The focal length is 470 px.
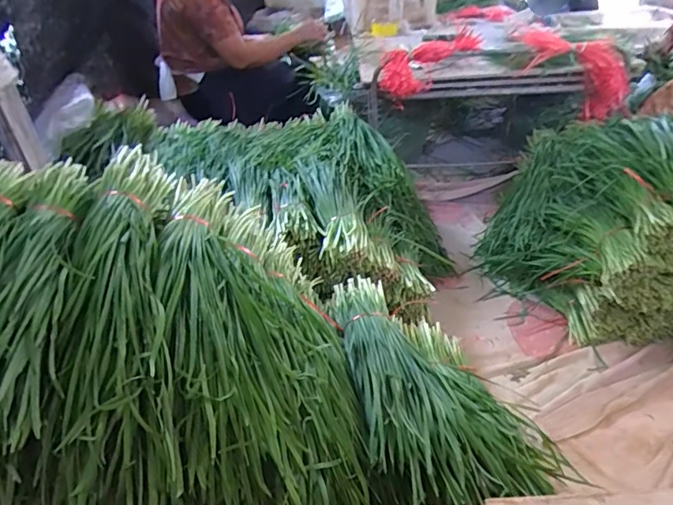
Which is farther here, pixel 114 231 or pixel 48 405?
pixel 114 231

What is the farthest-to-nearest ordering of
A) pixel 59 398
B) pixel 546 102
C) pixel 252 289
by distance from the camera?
pixel 546 102 → pixel 252 289 → pixel 59 398

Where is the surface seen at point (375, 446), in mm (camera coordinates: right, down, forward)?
(54, 271, 654)

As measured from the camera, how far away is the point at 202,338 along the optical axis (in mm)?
578

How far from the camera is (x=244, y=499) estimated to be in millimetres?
529

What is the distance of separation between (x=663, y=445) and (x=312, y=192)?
862 millimetres

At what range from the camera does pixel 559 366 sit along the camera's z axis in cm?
102.9

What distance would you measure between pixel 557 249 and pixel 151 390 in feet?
3.175

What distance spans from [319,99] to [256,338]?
125.1 centimetres

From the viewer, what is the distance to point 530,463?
0.708 m

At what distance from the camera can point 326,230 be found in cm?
104.0

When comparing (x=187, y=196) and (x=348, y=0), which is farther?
(x=348, y=0)

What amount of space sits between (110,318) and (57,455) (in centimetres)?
15.1

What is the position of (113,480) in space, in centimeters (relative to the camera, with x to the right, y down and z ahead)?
(-23.0, 23.6, 48.2)

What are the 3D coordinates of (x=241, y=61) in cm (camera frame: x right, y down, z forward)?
(-32.3, -64.9, 159.3)

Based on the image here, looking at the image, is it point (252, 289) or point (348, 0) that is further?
point (348, 0)

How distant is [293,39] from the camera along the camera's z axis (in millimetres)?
1582

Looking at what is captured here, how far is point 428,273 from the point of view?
1196 millimetres

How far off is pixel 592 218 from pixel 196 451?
0.936 meters

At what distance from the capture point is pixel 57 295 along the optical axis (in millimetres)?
555

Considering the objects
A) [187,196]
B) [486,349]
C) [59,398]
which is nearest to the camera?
[59,398]

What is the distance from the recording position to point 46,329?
0.518m

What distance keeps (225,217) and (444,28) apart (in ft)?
6.086
